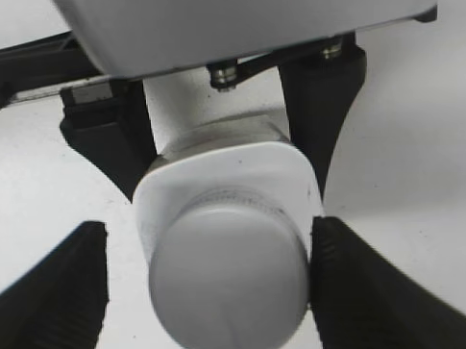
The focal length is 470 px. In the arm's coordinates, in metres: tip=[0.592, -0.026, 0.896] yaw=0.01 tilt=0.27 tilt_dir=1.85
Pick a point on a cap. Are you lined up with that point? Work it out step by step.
Cap: pixel (225, 295)
Where the gripper would land: (209, 255)
Error right in the image ≈ 0.004 m
Error up in the image ≈ -0.006 m
Image right, in the arm's axes = (cos(yaw), sin(yaw)) = (cos(0.01), sin(0.01)) = (1.000, 0.010)
Image up, in the arm's axes = (-sin(yaw), cos(yaw)) = (-0.010, 1.000)
Move = error right × image right + error up × image up = 0.004 × (1.000, 0.010) + (-0.006) × (-0.010, 1.000) = (0.004, -0.006) m
New position = tip + move = (0.592, -0.026) + (0.004, -0.006) = (0.596, -0.032) m
Distance to move = √(0.004² + (-0.006)²) = 0.007 m
Lined up (within 0.02 m)? 0.007 < 0.02, so yes
